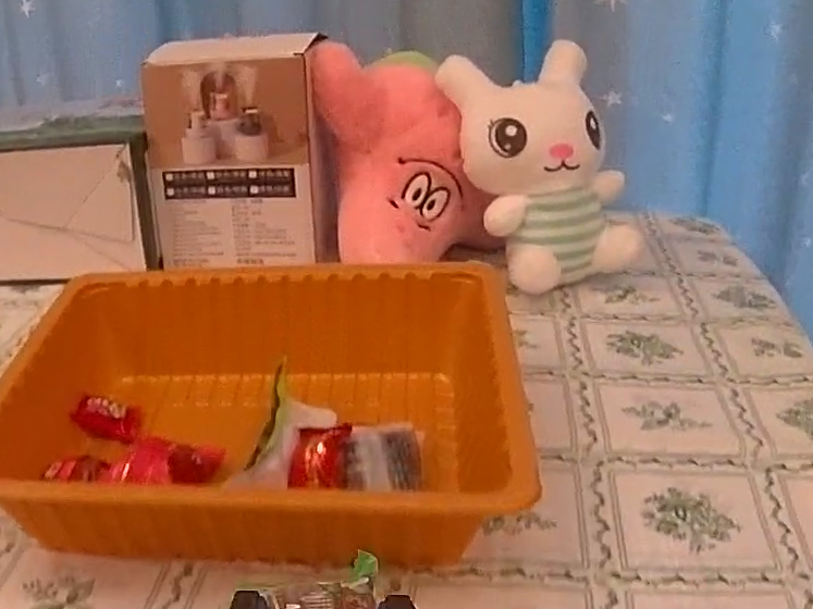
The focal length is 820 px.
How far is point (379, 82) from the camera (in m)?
0.60
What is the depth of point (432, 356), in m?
0.49
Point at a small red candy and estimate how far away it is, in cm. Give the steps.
Location: (96, 415)
Opposite edges: (74, 410), (139, 429)
Apparent size = √((139 − 74)² + (429 − 410)²) = 68 px
Actual size ≈ 4.0 cm
Distance from the camera = focal length × actual size / apparent size = 820 × 4.0 / 68 = 48.2 cm
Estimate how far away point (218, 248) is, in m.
0.66
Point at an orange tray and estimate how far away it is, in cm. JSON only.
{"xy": [417, 347], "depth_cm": 49.4}
